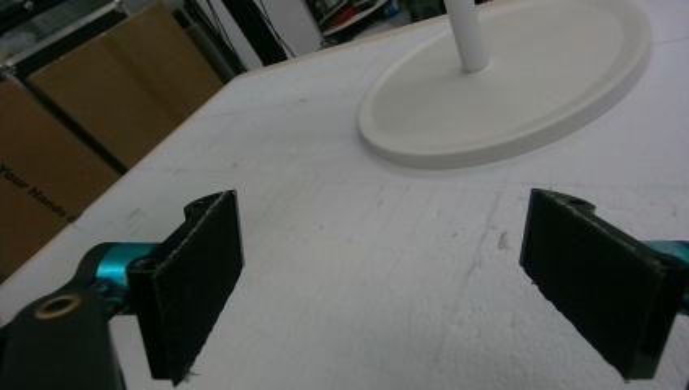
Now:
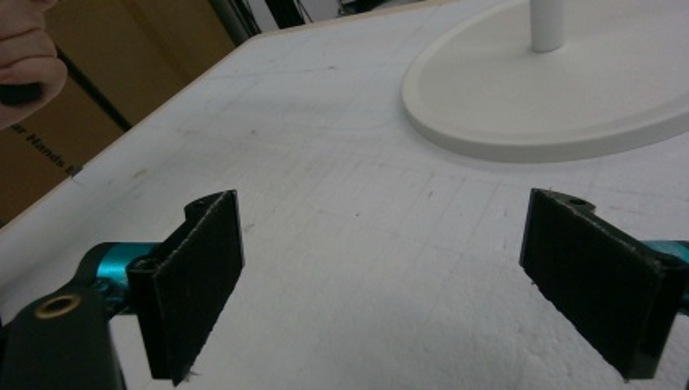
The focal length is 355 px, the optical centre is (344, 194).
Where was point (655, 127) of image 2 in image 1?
[552, 128]
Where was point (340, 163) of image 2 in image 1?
[307, 185]
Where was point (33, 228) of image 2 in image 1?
[37, 274]
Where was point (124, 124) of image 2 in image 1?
[122, 169]
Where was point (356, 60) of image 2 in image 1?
[324, 92]
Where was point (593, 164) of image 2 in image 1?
[509, 164]
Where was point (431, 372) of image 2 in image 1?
[374, 350]
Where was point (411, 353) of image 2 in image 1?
[359, 337]
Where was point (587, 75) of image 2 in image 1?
[504, 89]
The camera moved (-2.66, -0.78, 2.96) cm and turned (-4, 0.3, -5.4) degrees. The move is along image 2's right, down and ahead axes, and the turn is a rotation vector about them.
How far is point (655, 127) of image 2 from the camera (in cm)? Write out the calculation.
In image 1: (552, 128)
Lens distortion: small
With the camera's turn undone = (552, 128) rotated by (4, -0.3, 5.4) degrees = (559, 122)
Shift in x = 559 - 655 = -96 px
Pixels from centre = 559 - 344 = 215 px
Depth = (focal length · move right - pixels from centre · move ahead) / shift = (355 · (-2.66) - 215 · 2.96) / (-96) = (-944.3 - 636.4) / (-96) = -1580.7 / (-96) = 16.5 cm
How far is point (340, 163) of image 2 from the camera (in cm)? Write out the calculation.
In image 1: (307, 185)
Lens distortion: small
With the camera's turn undone = (307, 185) rotated by (4, -0.3, 5.4) degrees = (307, 157)
Shift in x = 307 - 340 = -33 px
Pixels from centre = 307 - 344 = -37 px
Depth = (focal length · move right - pixels from centre · move ahead) / shift = (355 · (-2.66) - (-37) · 2.96) / (-33) = (-944.3 - (-109.52)) / (-33) = -834.78 / (-33) = 25.3 cm
